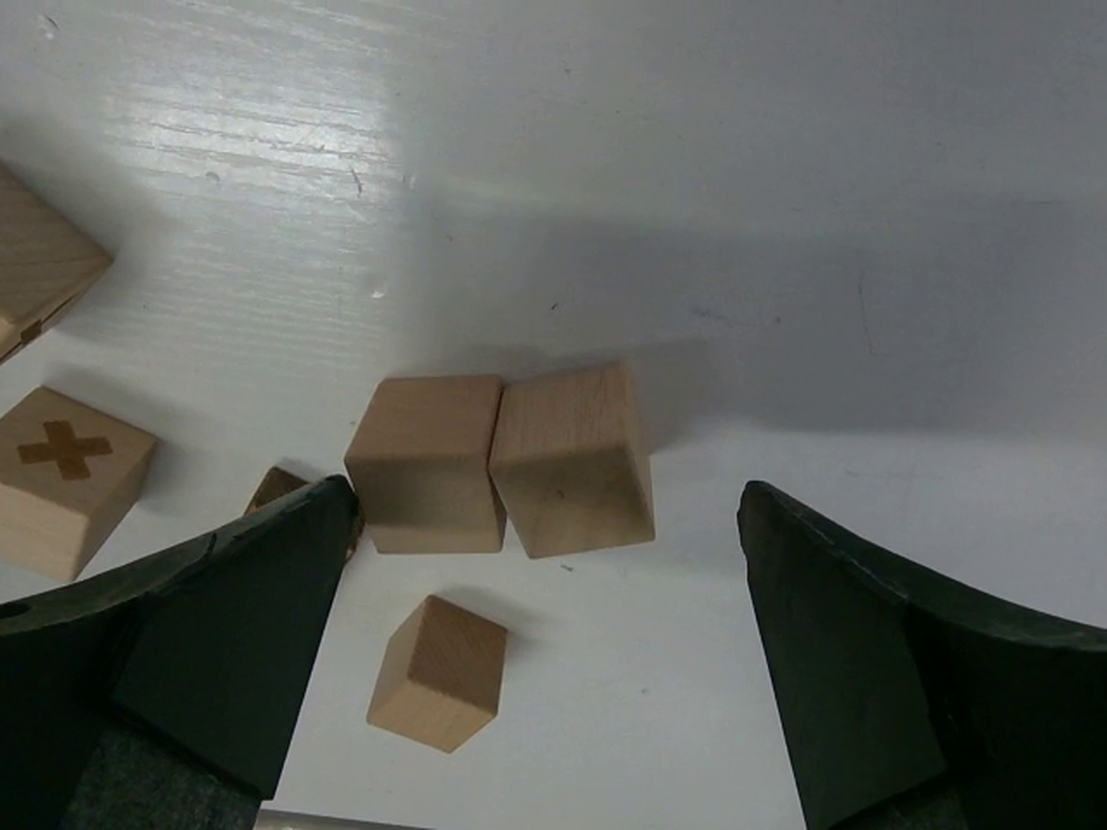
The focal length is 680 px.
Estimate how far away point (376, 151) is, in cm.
13.1
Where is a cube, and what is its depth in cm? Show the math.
Position in the image: (75, 462)
Edge pixels: (22, 565), (91, 408)
Size in pixels = √((91 − 22)² + (565 − 408)²) = 171 px
Actual size ≈ 4.0 cm
Distance = focal length × actual size / size in pixels = 680 × 4.0 / 171 = 15.9 cm
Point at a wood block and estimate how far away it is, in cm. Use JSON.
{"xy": [571, 459], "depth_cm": 13.7}
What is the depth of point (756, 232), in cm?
13.7
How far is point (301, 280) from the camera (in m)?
0.148
